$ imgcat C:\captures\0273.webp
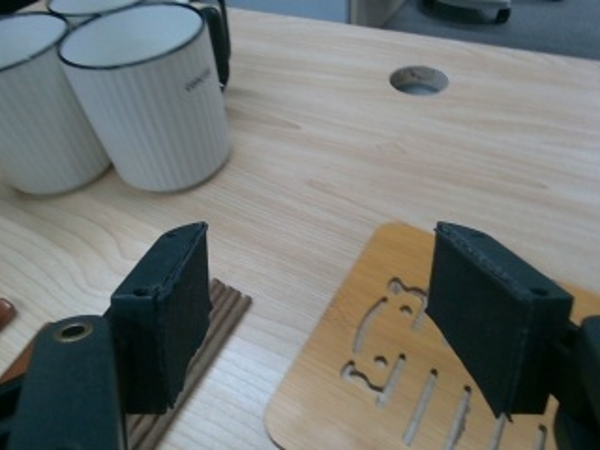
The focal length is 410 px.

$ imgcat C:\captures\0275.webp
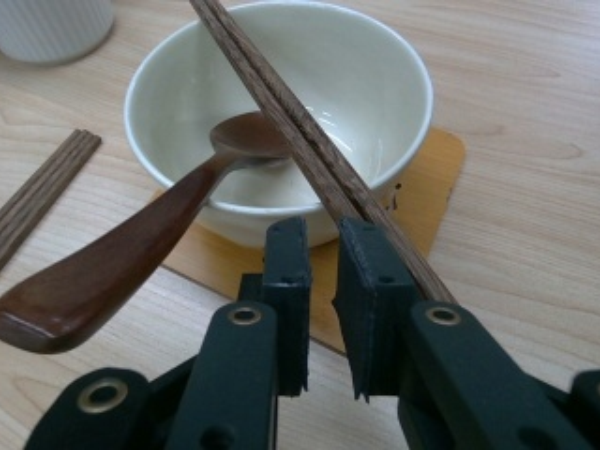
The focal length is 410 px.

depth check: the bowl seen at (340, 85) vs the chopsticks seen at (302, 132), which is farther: The bowl
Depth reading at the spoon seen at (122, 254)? 0.089 meters
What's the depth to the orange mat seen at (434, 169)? 0.220 meters
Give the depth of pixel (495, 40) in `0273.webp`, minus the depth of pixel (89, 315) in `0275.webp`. 1.519 meters
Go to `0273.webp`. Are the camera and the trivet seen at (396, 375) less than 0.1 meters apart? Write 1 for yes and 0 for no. 0
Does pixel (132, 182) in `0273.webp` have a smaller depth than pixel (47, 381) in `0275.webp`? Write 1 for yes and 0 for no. 0
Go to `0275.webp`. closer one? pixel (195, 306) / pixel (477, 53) Pixel (195, 306)
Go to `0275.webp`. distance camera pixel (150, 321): 0.182 meters
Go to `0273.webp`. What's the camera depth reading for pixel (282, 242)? 0.245 meters
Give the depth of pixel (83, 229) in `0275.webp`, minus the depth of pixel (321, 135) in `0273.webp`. -0.104 meters
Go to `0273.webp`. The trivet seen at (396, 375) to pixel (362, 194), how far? 0.120 meters
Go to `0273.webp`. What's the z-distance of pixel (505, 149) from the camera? 0.290 meters
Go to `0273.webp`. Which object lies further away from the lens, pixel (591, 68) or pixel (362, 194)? Pixel (591, 68)
